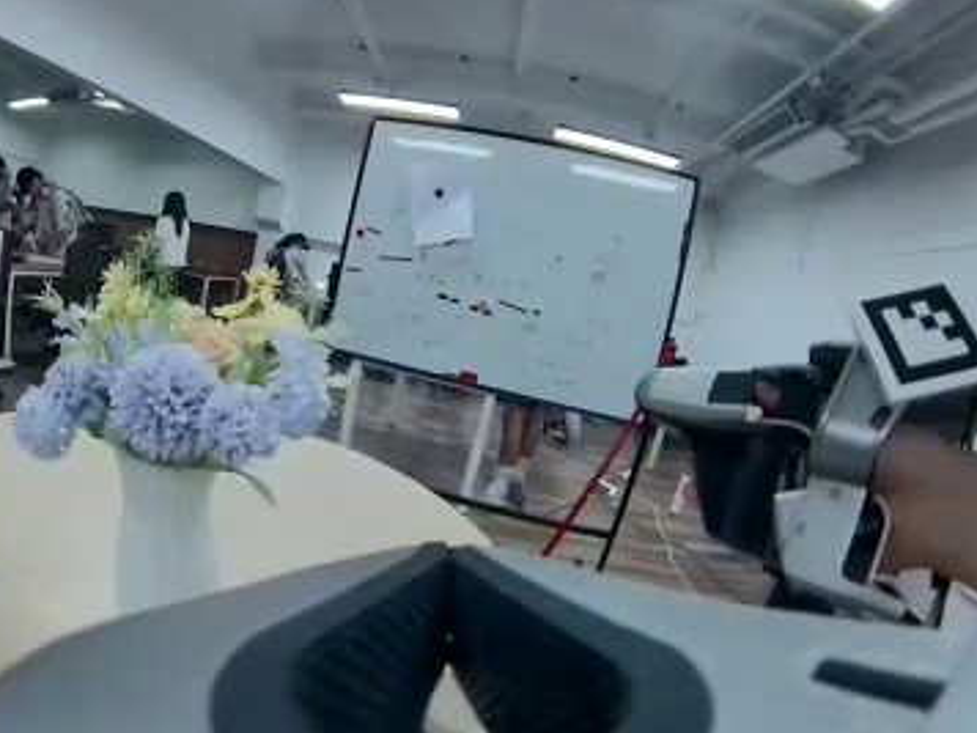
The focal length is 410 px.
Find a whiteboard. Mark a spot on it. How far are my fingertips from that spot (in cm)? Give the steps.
Where the fingertips would meet: at (480, 530), depth ≈ 11.0 cm
Whiteboard: at (517, 273), depth ≈ 135.7 cm
Ahead = object depth − fingertip depth = 135.7 − 11.0 = 124.7 cm
Right of the fingertips ≈ 21.1 cm
Down from the fingertips ≈ -27.7 cm
Straight-line distance = √(ahead² + right² + down²) = √(124.7² + 21.1² + (-27.7)²) = 129.5 cm
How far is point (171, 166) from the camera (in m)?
4.097
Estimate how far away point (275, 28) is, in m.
3.277
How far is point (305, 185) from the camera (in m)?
4.583
